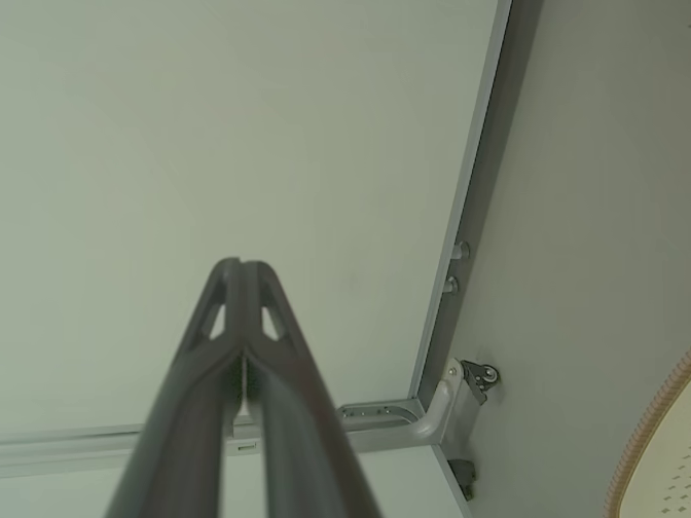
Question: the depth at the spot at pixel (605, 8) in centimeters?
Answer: Approximately 65.6 centimetres

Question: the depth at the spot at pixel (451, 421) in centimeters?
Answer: Approximately 105.0 centimetres

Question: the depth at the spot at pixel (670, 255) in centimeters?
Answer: Approximately 61.8 centimetres

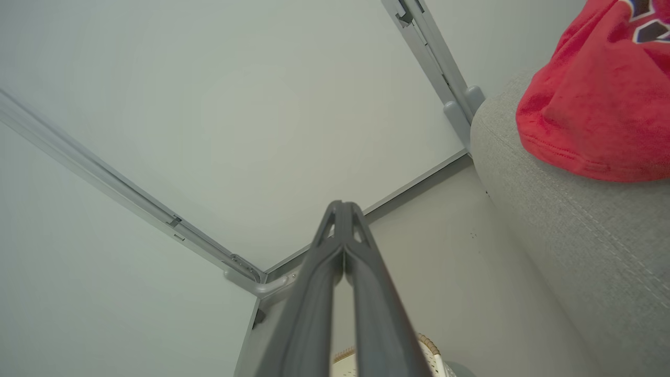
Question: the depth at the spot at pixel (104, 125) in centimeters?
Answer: Approximately 74.9 centimetres

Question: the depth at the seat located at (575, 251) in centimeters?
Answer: Approximately 21.6 centimetres

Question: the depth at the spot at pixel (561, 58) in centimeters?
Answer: Approximately 22.6 centimetres

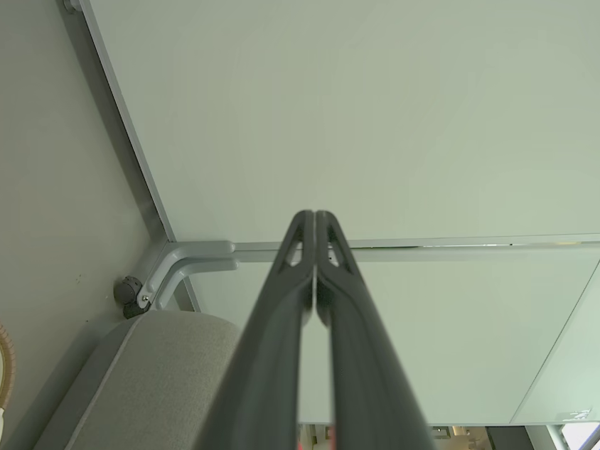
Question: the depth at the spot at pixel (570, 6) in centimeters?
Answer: Approximately 53.3 centimetres

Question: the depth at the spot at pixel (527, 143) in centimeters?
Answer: Approximately 69.7 centimetres

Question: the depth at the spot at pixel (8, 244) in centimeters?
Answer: Approximately 53.7 centimetres

